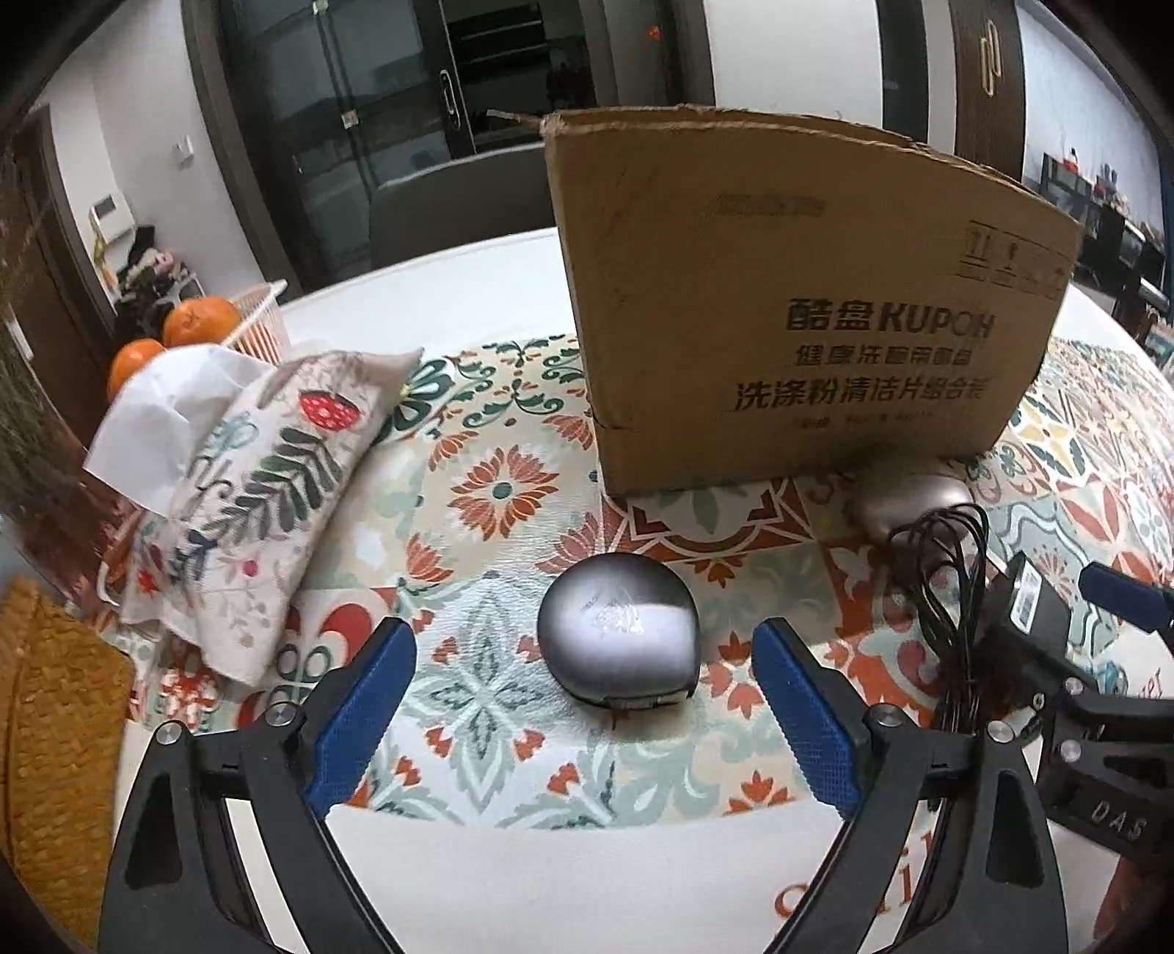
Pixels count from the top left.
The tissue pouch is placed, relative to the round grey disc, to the left in this shot.
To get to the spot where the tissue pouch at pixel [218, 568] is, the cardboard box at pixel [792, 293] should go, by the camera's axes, 21.9cm left, 9.3cm down and 2.5cm forward.
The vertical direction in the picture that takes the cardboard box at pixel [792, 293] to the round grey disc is down.
